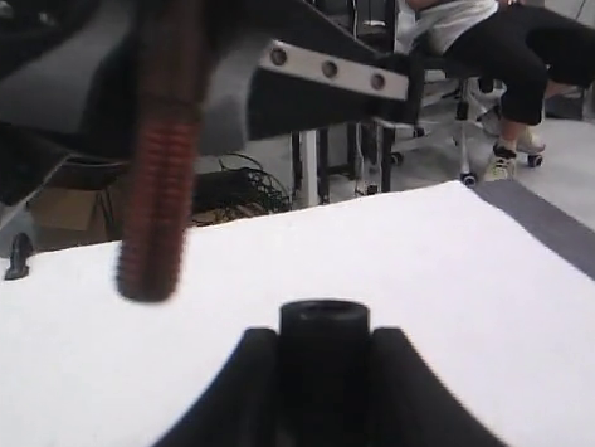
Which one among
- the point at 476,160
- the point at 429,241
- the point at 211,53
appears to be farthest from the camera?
the point at 476,160

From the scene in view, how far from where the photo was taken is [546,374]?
46.6cm

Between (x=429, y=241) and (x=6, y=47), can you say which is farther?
(x=429, y=241)

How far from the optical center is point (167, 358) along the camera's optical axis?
0.507 m

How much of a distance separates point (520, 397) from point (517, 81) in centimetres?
184.8

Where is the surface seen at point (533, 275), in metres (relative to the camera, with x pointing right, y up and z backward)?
(0.227, -0.049, -0.584)

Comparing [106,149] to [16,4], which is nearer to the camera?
[16,4]

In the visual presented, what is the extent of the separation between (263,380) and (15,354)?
0.488m

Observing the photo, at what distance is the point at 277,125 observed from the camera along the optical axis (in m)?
0.169

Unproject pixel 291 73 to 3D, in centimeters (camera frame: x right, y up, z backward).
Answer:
(-0.2, 3.9, -15.9)

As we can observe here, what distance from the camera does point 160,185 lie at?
0.284ft

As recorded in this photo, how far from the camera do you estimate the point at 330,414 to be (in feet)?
0.353

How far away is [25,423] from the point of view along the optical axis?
17.80 inches

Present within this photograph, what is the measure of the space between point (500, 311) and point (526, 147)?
6.887ft

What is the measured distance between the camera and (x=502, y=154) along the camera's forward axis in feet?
7.745

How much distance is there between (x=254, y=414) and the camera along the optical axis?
0.284 feet

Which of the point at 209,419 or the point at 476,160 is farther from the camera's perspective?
the point at 476,160

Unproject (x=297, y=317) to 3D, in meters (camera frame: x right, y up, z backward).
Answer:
(0.000, -0.017, -0.109)

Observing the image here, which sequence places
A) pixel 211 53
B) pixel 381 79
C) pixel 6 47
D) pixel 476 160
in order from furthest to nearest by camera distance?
1. pixel 476 160
2. pixel 381 79
3. pixel 6 47
4. pixel 211 53

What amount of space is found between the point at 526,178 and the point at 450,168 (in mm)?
307

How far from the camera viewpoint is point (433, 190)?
0.761 m

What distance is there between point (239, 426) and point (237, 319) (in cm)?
47.1

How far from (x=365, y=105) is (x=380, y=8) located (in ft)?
6.620
